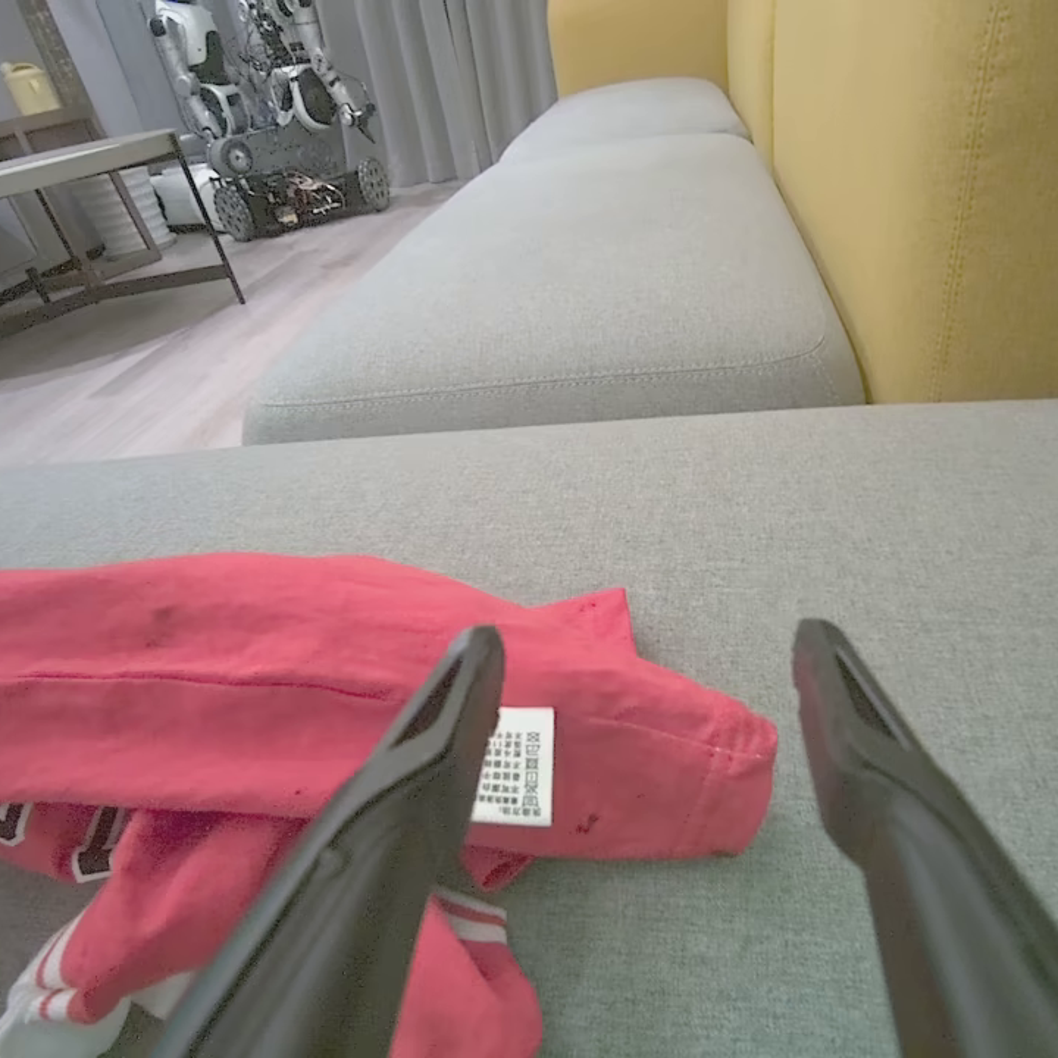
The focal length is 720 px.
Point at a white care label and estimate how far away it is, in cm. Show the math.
Pixel: (515, 773)
Endpoints: (511, 825), (515, 709)
Size in the image = sqrt((515 - 511)^2 + (825 - 709)^2) = 116 px
True size ≈ 2.7 cm
Distance from the camera = focal length * true size / size in the image = 720 * 2.7 / 116 = 16.8 cm
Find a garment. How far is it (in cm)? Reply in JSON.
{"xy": [110, 717], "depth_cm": 17.1}
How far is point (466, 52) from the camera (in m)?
3.13
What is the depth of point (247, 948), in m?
0.06
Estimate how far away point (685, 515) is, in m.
0.33
